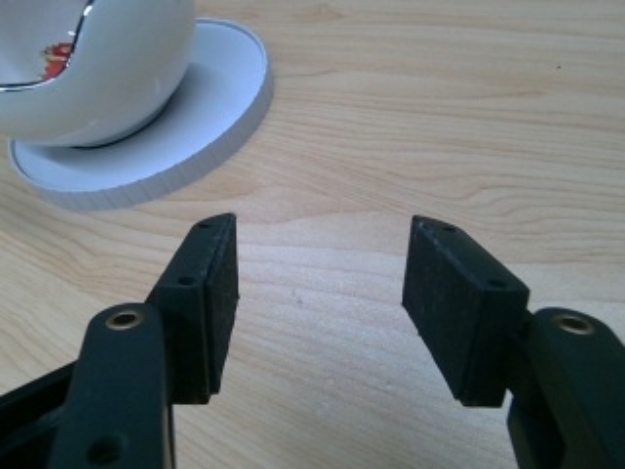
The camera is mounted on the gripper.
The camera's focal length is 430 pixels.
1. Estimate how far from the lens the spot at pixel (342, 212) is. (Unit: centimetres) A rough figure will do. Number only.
20
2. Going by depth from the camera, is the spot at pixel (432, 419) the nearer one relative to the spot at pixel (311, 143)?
Yep.
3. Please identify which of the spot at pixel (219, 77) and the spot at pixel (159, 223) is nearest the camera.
spot at pixel (159, 223)
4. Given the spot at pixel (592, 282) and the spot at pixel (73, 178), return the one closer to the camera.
spot at pixel (592, 282)
